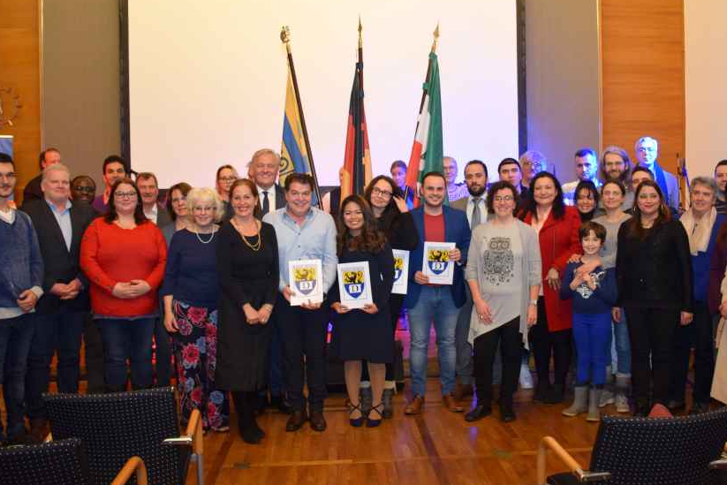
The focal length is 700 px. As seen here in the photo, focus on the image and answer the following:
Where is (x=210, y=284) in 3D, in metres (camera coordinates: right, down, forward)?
(-0.97, 0.26, 4.52)

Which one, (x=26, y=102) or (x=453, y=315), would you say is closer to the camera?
(x=453, y=315)

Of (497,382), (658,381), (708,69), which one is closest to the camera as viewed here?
(658,381)

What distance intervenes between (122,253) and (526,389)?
3.21 metres

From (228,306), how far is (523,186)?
8.62 ft

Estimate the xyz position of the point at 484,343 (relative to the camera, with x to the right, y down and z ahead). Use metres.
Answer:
(0.83, 0.69, 4.81)

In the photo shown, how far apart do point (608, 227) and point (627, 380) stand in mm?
1093

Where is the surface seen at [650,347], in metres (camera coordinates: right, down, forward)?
(1.90, 0.70, 4.64)

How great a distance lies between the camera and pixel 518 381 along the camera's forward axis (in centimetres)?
528

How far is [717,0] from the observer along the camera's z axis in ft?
25.8

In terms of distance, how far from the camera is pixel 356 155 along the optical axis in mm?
6396

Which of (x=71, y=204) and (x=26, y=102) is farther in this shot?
(x=26, y=102)

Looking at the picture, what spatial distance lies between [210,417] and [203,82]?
474cm

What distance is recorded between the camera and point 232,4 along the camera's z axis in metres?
8.21

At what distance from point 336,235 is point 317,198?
1349 mm

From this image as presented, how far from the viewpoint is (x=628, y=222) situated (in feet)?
15.2

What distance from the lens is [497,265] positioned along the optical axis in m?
4.74

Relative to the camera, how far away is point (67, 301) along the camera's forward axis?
15.3ft

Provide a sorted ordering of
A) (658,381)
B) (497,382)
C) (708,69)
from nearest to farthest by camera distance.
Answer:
(658,381) → (497,382) → (708,69)

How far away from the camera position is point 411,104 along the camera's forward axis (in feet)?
27.3

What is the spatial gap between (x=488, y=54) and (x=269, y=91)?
264cm

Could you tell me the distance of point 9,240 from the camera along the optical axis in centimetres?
419

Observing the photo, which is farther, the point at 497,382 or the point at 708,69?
the point at 708,69
